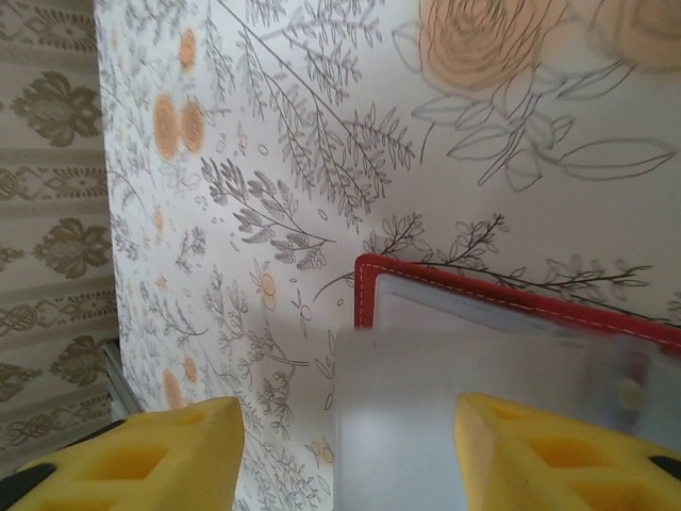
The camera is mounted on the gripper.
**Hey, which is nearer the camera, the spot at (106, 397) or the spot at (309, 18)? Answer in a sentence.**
For the spot at (106, 397) versus the spot at (309, 18), closer to the camera is the spot at (309, 18).

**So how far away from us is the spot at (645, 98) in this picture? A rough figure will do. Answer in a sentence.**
The spot at (645, 98) has a depth from the camera of 3 inches.

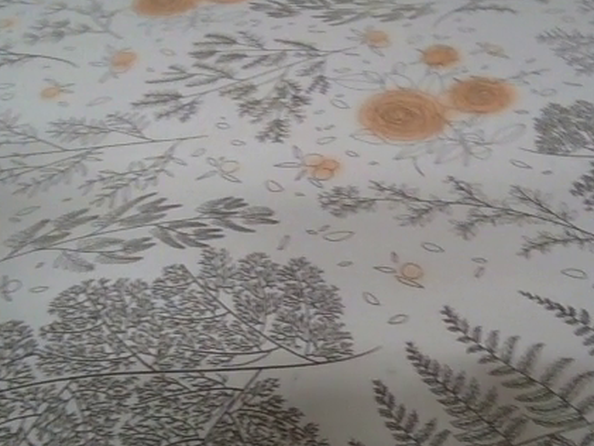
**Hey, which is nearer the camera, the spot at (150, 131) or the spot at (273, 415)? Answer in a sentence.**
For the spot at (150, 131) versus the spot at (273, 415), closer to the camera is the spot at (273, 415).

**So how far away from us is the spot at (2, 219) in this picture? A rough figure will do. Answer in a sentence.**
The spot at (2, 219) has a depth from the camera of 9 inches.

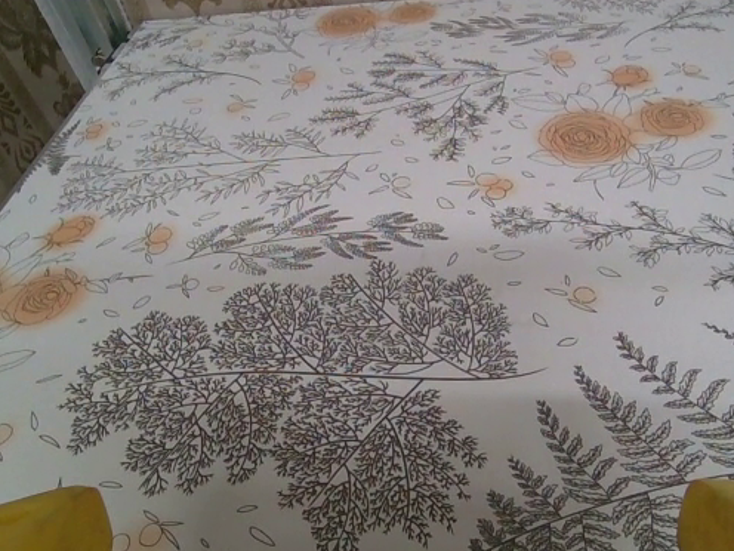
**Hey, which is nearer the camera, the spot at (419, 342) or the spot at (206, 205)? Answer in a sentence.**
For the spot at (419, 342) versus the spot at (206, 205), closer to the camera is the spot at (419, 342).

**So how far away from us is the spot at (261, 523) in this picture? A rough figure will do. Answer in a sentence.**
The spot at (261, 523) has a depth from the camera of 6 inches.

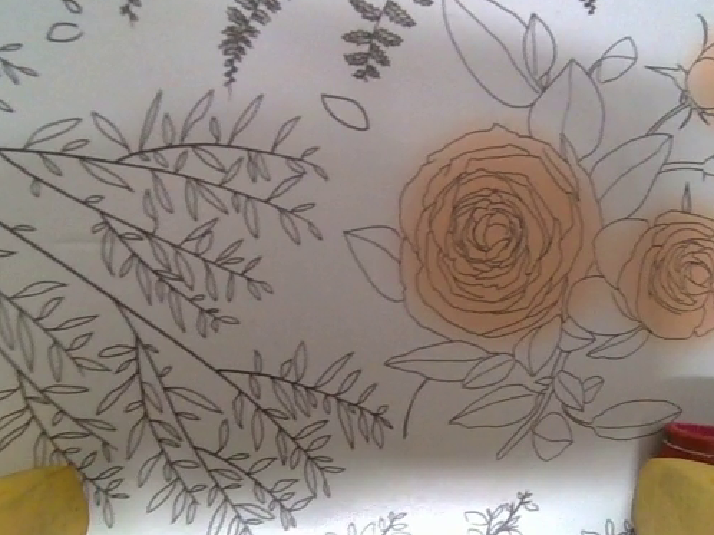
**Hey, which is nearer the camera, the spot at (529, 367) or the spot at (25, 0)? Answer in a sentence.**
For the spot at (529, 367) versus the spot at (25, 0), closer to the camera is the spot at (25, 0).

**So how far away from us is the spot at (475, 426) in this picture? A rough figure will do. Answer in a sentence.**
The spot at (475, 426) has a depth from the camera of 4 inches.

